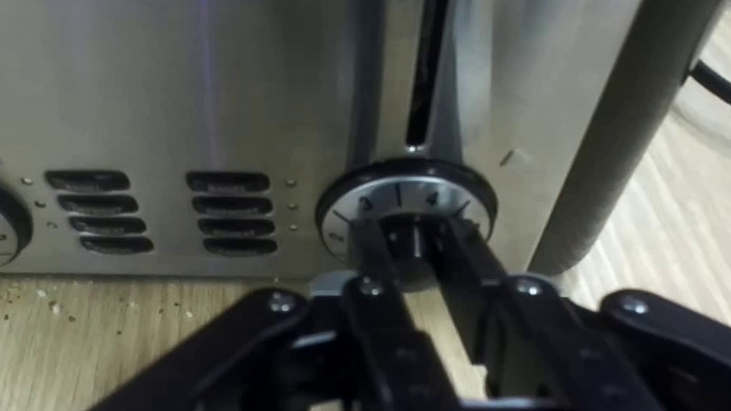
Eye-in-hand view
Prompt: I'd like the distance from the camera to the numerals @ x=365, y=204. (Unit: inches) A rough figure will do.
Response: About 7 inches

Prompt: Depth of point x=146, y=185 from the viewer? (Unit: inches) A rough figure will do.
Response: About 7 inches

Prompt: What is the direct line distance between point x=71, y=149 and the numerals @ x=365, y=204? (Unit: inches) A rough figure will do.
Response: About 3 inches

